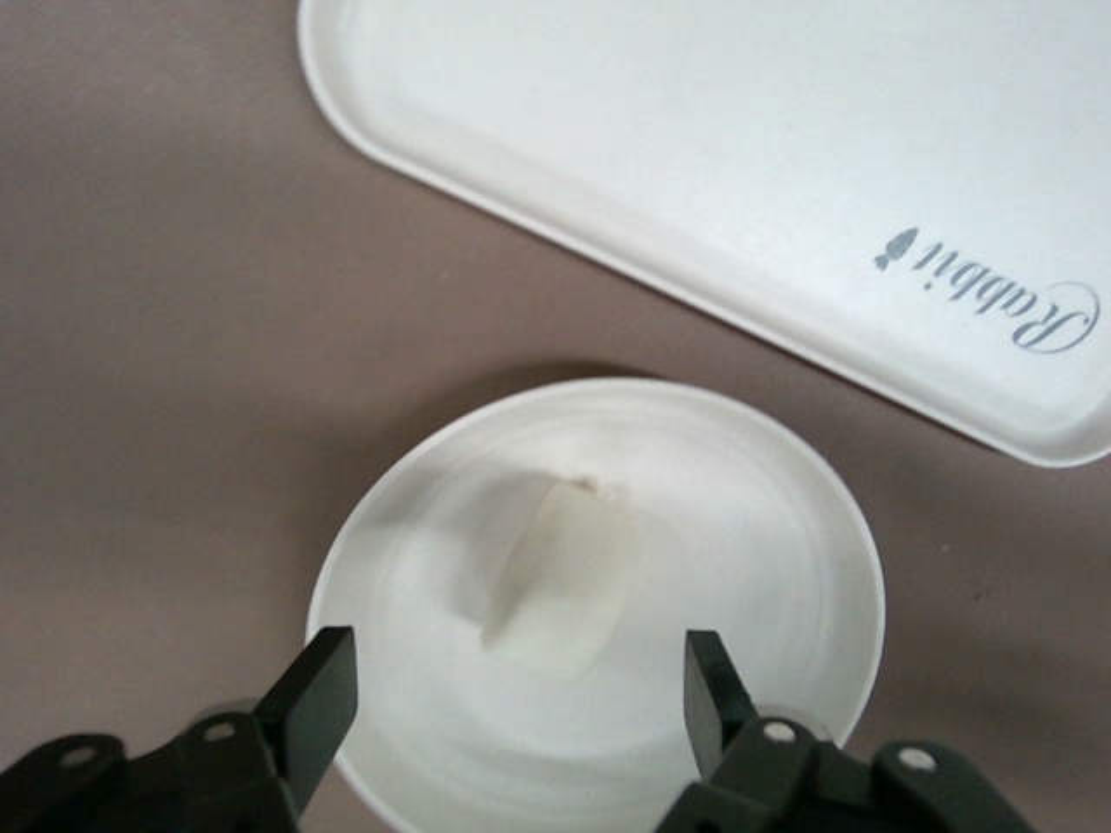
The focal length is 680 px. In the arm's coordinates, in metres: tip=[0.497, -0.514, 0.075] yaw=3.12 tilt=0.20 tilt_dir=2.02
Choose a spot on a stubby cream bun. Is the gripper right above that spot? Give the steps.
Stubby cream bun: pixel (559, 578)
Spot straight below the gripper: (513, 581)
Error right in the picture ≈ 0.014 m
Error up in the picture ≈ 0.003 m
Picture right, in the arm's axes = (cos(yaw), sin(yaw)) = (cos(3.12), sin(3.12)) = (-1.000, 0.022)
Picture up, in the arm's axes = (-sin(yaw), cos(yaw)) = (-0.022, -1.000)
Move = error right × picture right + error up × picture up = 0.014 × (-1.000, 0.022) + 0.003 × (-0.022, -1.000) = (-0.014, -0.003) m
New position = tip + move = (0.497, -0.514) + (-0.014, -0.003) = (0.483, -0.517) m
Distance to move = √((-0.014)² + (-0.003)²) = 0.014 m
Lined up (within 0.02 m)? 0.014 < 0.02, so yes
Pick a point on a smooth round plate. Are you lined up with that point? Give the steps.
Smooth round plate: pixel (766, 521)
Spot straight below the gripper: (513, 581)
Error right in the picture ≈ 0.090 m
Error up in the picture ≈ 0.006 m
Picture right, in the arm's axes = (cos(yaw), sin(yaw)) = (cos(3.12), sin(3.12)) = (-1.000, 0.022)
Picture up, in the arm's axes = (-sin(yaw), cos(yaw)) = (-0.022, -1.000)
Move = error right × picture right + error up × picture up = 0.090 × (-1.000, 0.022) + 0.006 × (-0.022, -1.000) = (-0.090, -0.004) m
New position = tip + move = (0.497, -0.514) + (-0.090, -0.004) = (0.407, -0.518) m
Distance to move = √((-0.090)² + (-0.004)²) = 0.090 m
Lined up (within 0.02 m)? 0.090 ≥ 0.02, so no
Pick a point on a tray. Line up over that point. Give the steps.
Tray: pixel (728, 155)
Spot straight below the gripper: (513, 581)
Error right in the picture ≈ 0.071 m
Error up in the picture ≈ 0.128 m
Picture right, in the arm's axes = (cos(yaw), sin(yaw)) = (cos(3.12), sin(3.12)) = (-1.000, 0.022)
Picture up, in the arm's axes = (-sin(yaw), cos(yaw)) = (-0.022, -1.000)
Move = error right × picture right + error up × picture up = 0.071 × (-1.000, 0.022) + 0.128 × (-0.022, -1.000) = (-0.074, -0.126) m
New position = tip + move = (0.497, -0.514) + (-0.074, -0.126) = (0.423, -0.640) m
Distance to move = √((-0.074)² + (-0.126)²) = 0.146 m
Lined up before the move (within 0.02 m)? 0.146 ≥ 0.02, so no
